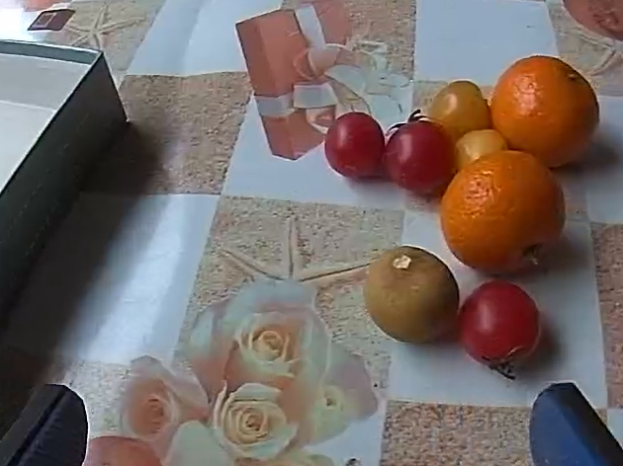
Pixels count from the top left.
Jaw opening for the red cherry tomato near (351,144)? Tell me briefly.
2 centimeters

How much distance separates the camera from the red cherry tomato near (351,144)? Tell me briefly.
20 centimeters or so.

